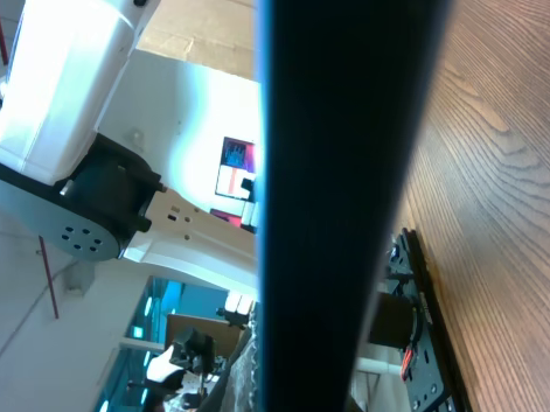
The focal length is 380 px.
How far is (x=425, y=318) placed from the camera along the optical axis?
0.43 meters

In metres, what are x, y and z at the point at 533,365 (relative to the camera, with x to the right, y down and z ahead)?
(0.208, 0.129, 0.294)

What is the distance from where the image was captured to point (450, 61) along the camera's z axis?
1.843 feet

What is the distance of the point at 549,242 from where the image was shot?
0.31 m

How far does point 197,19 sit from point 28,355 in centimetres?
477.9

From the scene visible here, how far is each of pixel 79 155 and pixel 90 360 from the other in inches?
200.76

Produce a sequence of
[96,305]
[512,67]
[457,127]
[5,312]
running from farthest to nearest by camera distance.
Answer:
[96,305] → [5,312] → [457,127] → [512,67]

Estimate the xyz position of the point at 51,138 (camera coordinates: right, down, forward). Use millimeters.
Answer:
(-156, -48, 271)

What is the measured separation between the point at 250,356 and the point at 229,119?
13.852 ft

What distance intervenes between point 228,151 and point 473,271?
3691 mm

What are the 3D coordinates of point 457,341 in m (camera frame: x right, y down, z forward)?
(0.195, 0.145, 0.396)

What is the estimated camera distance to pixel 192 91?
159.40 inches

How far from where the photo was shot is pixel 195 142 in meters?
4.32

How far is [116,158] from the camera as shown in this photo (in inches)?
13.69

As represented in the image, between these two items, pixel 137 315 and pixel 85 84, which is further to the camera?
pixel 137 315

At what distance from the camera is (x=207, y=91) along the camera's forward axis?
4.04 meters

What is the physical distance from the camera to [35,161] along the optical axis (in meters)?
0.28

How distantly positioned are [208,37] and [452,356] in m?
0.81

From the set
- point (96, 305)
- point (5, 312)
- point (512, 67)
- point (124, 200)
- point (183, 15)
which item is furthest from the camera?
point (96, 305)

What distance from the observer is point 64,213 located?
302 millimetres

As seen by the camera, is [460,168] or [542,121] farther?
[460,168]

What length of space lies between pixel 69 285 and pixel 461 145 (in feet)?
17.56

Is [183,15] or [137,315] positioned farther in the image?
[137,315]
